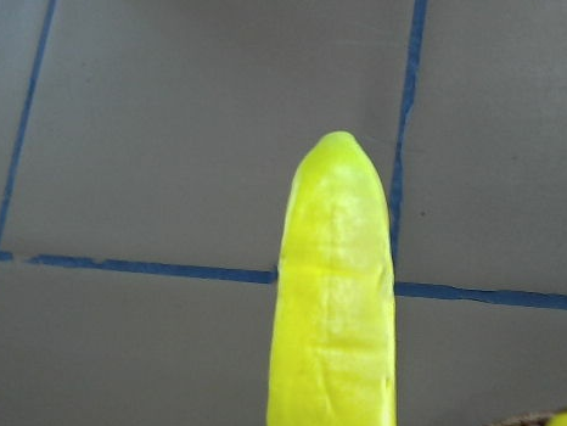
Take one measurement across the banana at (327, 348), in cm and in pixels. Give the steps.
True size ≈ 2.8 cm
Edge pixels: (271, 348), (394, 348)
Size in pixels = 394 - 271 = 123 px
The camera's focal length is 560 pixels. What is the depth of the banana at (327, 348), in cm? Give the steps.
Depth = focal length * true size / size in pixels = 560 * 2.8 / 123 = 12.7 cm
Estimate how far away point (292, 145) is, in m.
0.472
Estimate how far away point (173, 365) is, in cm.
46.6
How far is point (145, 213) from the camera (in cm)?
51.0
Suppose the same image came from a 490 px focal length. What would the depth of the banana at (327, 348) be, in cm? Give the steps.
Depth = focal length * true size / size in pixels = 490 * 2.8 / 123 = 11.2 cm
